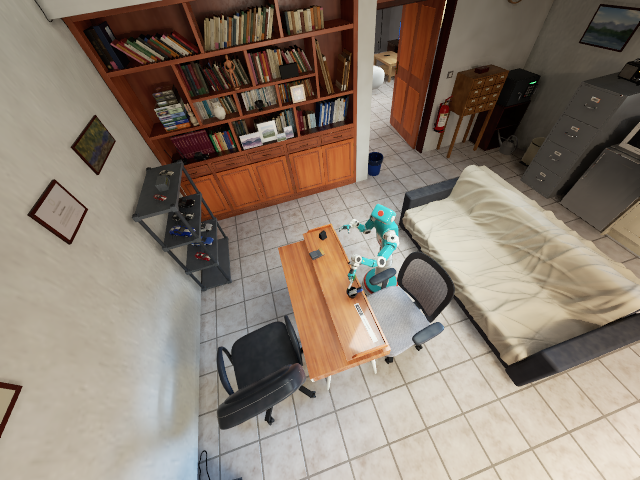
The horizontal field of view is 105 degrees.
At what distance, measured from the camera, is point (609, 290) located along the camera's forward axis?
1742 millimetres

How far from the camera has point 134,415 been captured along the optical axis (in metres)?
1.54

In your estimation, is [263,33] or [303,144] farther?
[303,144]

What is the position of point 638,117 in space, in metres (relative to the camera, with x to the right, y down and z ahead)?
(3.493, -1.344, 2.713)

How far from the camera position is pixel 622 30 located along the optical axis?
2.73 m

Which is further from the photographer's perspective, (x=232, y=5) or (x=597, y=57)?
(x=597, y=57)

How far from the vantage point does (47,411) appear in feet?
3.58

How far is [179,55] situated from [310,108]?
1583mm

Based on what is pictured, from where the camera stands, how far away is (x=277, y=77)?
279.5cm

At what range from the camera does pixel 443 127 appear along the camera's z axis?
397.5 centimetres

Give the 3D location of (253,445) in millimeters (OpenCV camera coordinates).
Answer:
(-549, 1696, 2041)

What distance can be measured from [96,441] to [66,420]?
0.22 meters

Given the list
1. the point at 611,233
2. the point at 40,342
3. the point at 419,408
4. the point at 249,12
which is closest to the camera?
the point at 40,342

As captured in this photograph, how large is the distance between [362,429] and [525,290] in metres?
1.85

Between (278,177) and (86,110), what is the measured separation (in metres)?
2.05

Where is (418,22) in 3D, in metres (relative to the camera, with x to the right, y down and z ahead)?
(1.417, -3.130, 3.559)

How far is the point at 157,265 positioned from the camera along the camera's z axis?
2.28 m

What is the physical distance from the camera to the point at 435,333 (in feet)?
5.92

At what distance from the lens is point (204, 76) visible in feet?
8.89

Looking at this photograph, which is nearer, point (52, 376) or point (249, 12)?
point (52, 376)

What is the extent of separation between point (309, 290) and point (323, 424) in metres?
1.14

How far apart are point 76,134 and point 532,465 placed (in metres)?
4.06

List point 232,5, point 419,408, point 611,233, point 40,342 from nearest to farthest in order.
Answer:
point 40,342 → point 419,408 → point 232,5 → point 611,233
